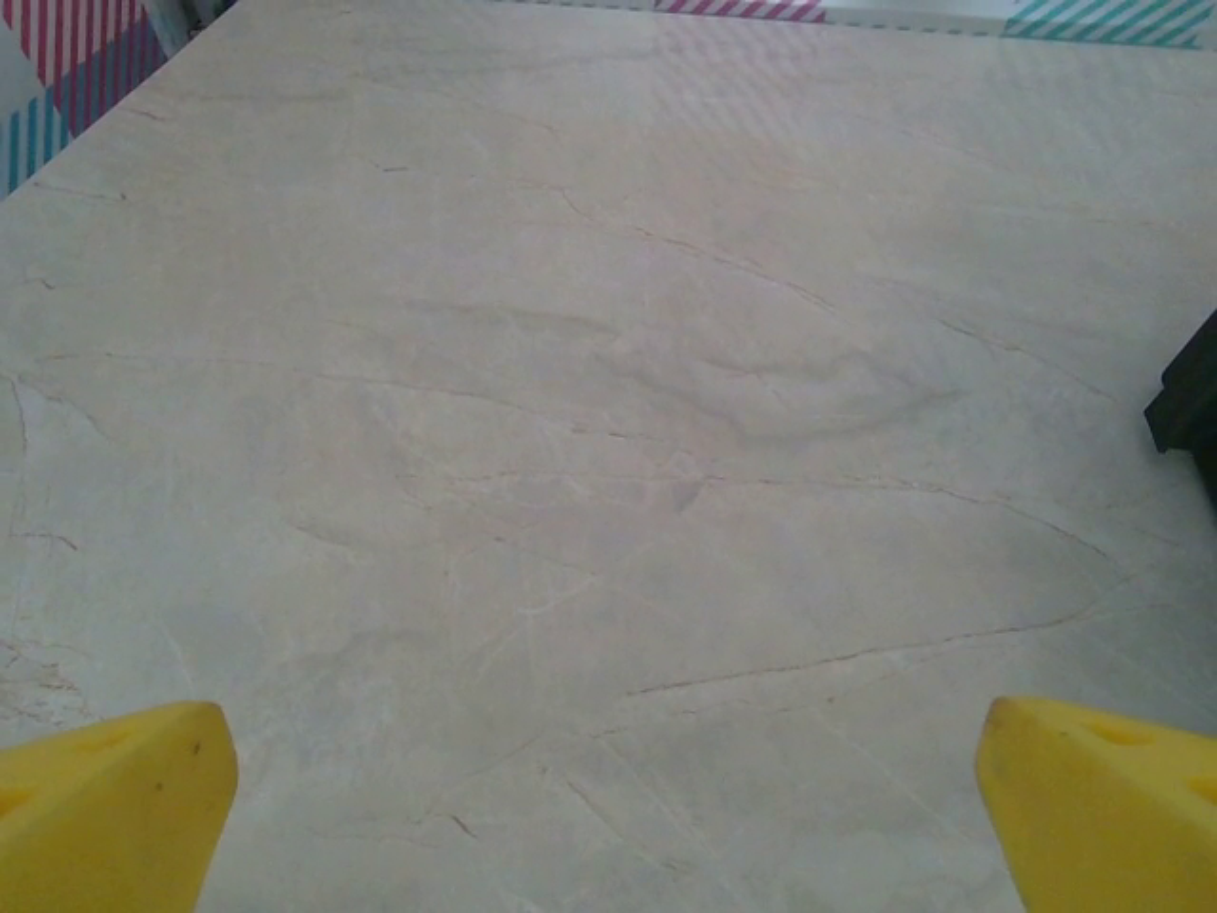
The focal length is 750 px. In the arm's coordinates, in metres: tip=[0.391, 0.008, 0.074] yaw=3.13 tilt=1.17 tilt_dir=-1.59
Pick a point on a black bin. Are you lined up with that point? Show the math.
Black bin: at (1189, 400)
Spot straight below the gripper: (596, 853)
Gap right in the picture ≈ 0.147 m
Gap up in the picture ≈ 0.097 m
Picture right, in the arm's axes = (cos(yaw), sin(yaw)) = (cos(3.13), sin(3.13)) = (-1.000, 0.012)
Picture up, in the arm's axes = (-sin(yaw), cos(yaw)) = (-0.012, -1.000)
Move = gap right × picture right + gap up × picture up = 0.147 × (-1.000, 0.012) + 0.097 × (-0.012, -1.000) = (-0.148, -0.095) m
Goal = tip + move = (0.391, 0.008) + (-0.148, -0.095) = (0.243, -0.087) m
Length of the move = √((-0.148)² + (-0.095)²) = 0.176 m
Lined up (within 0.02 m)? 0.176 ≥ 0.02, so no
